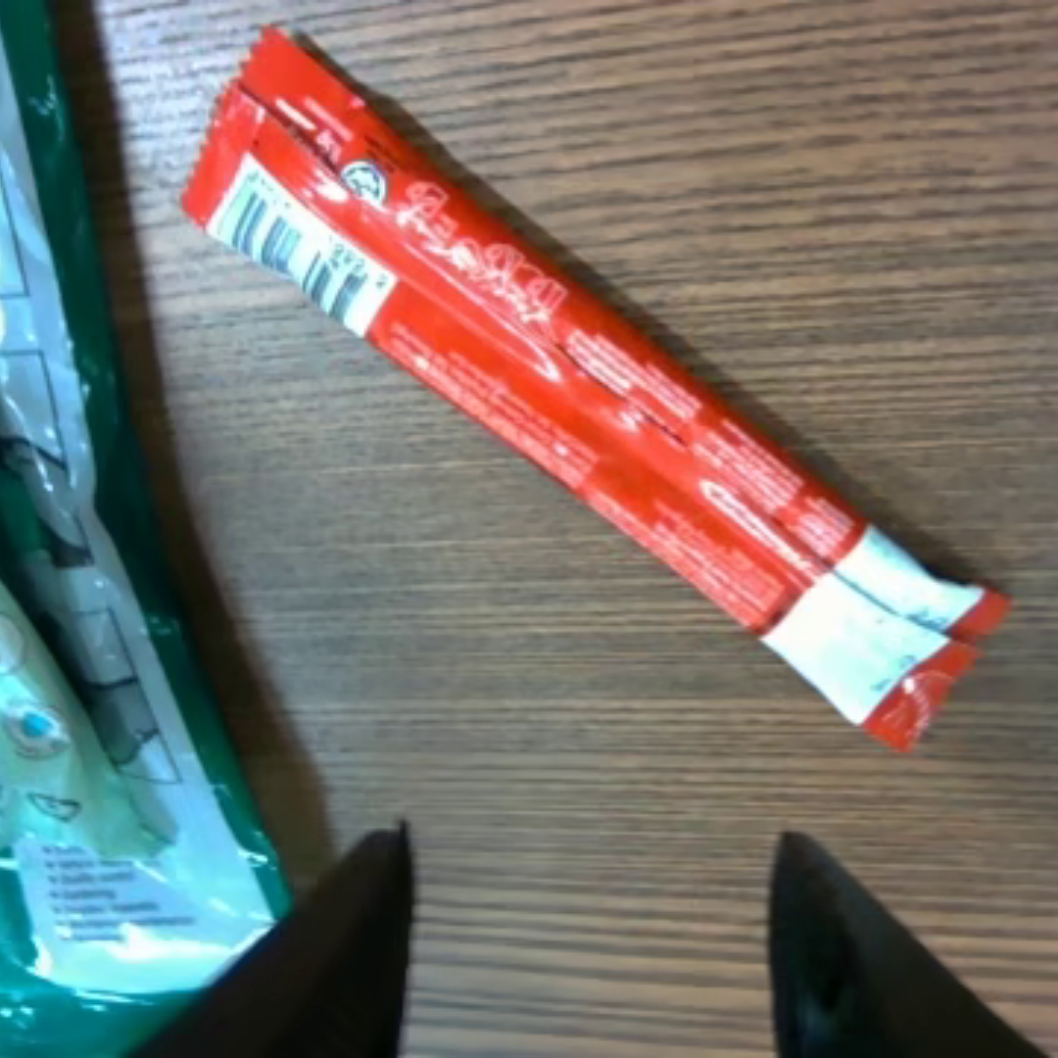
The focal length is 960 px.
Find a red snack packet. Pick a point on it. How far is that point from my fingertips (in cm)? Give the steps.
Where the fingertips would meet: at (588, 877), depth: about 9.5 cm
Red snack packet: at (315, 192), depth: about 14.8 cm
Ahead = object depth - fingertip depth = 14.8 - 9.5 = 5.3 cm
Right of the fingertips: about -4.3 cm
Down from the fingertips: about -8.7 cm
Straight-line distance = sqrt(ahead^2 + right^2 + down^2) = sqrt(5.3^2 + (-4.3)^2 + (-8.7)^2) = 11.1 cm
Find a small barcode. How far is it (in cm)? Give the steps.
Position in the image: (263, 221)
Edge pixels: (227, 194), (384, 303)
Apparent size = sqrt((384 - 227)^2 + (303 - 194)^2) = 191 px
Physical size: about 3.2 cm
Distance from the camera = focal length * physical size / apparent size = 960 * 3.2 / 191 = 16.1 cm
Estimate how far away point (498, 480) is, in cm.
17.1
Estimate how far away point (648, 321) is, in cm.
15.7
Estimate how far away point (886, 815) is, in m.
0.181
